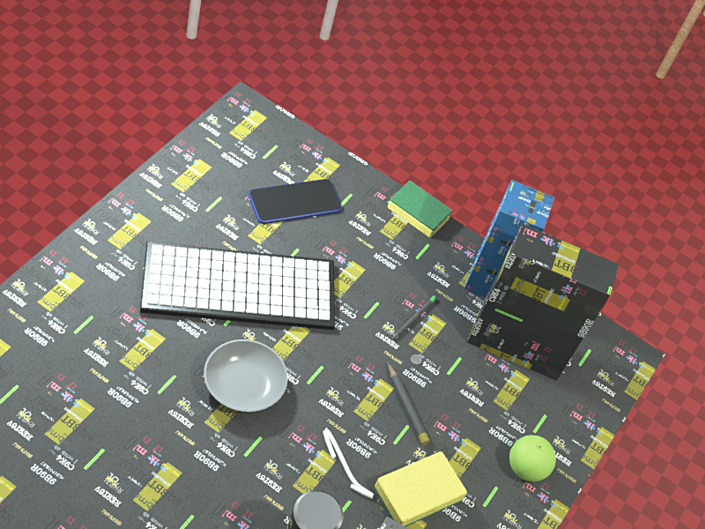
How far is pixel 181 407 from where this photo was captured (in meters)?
1.788

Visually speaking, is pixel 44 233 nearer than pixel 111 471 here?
No

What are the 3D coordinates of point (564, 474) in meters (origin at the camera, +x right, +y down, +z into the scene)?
(0.319, 0.317, 1.849)

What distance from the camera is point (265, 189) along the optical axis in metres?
2.057

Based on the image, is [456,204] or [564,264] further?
[456,204]

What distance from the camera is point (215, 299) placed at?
1.896 meters

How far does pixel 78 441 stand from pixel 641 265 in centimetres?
188.8

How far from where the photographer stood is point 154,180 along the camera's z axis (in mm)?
2033

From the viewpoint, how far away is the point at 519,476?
180.9 centimetres

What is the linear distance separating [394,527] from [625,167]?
6.833 feet

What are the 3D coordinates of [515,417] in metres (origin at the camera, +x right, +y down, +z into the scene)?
(0.252, 0.236, 1.893)

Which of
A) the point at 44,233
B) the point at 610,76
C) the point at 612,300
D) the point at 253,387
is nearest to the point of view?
the point at 253,387

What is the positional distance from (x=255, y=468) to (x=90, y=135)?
157.6cm

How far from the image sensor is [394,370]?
188.8cm

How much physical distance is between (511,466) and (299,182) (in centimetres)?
60.7

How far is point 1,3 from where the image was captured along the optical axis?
3.321m

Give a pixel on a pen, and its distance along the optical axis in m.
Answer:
[414,317], 1.960 m

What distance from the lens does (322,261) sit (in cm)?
198.3
